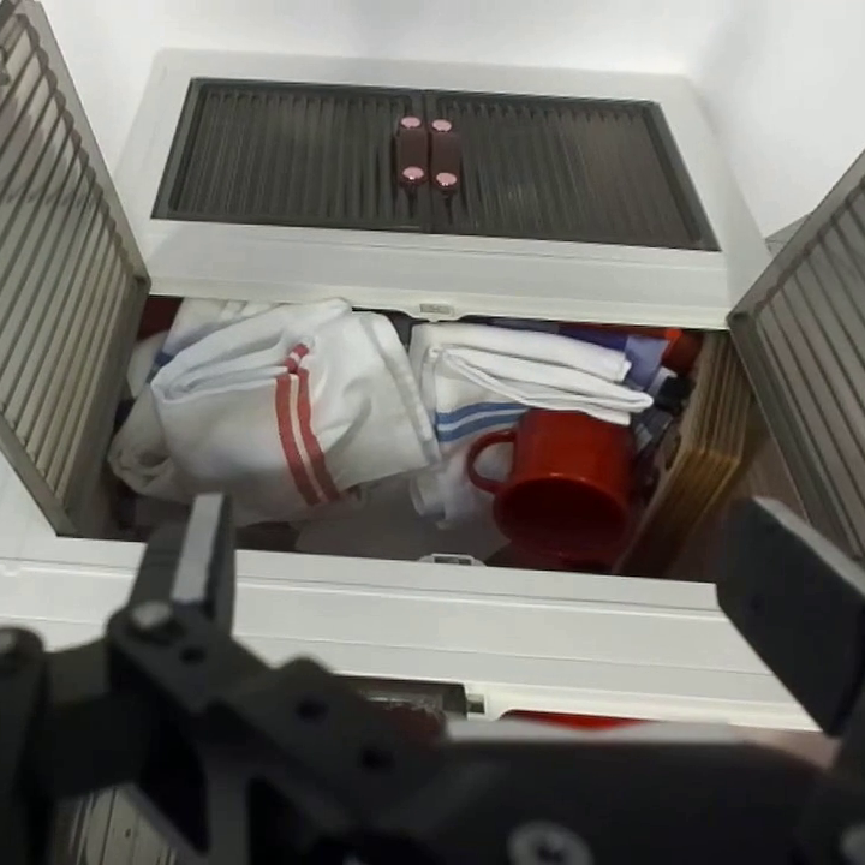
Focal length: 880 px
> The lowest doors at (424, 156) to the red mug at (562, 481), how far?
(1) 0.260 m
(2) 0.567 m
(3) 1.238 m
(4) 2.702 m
1
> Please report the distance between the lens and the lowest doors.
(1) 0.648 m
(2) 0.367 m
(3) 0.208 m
1
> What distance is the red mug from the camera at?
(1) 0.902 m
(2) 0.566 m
2
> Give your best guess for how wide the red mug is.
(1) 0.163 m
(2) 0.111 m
2
